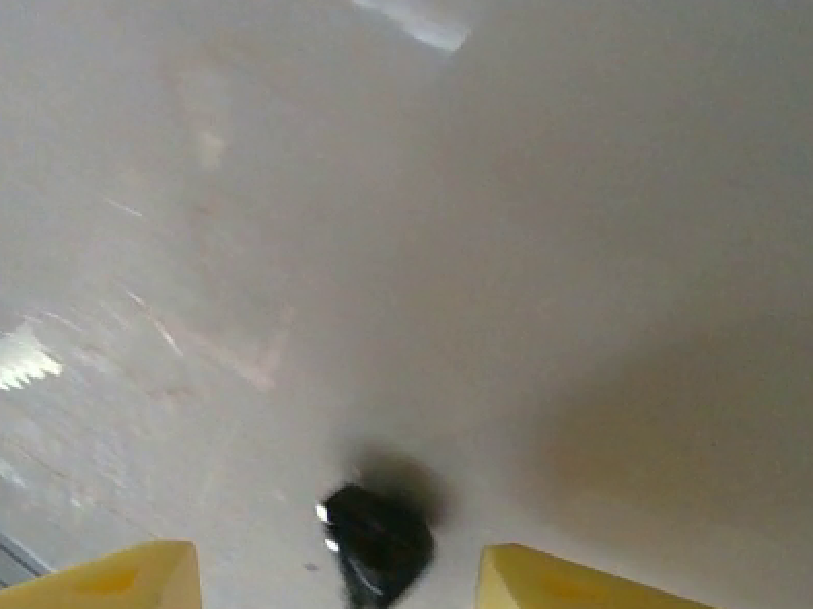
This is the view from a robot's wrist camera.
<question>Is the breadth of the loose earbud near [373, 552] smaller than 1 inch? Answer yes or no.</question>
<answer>yes</answer>
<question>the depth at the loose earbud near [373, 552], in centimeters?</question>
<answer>I'd estimate 10.5 centimeters.</answer>
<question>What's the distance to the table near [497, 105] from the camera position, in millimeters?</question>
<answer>Close to 69 millimeters.</answer>
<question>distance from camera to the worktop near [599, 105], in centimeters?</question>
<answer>6.4 centimeters or so.</answer>
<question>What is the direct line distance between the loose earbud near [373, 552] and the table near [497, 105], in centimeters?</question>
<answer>I'd say 6.2 centimeters.</answer>
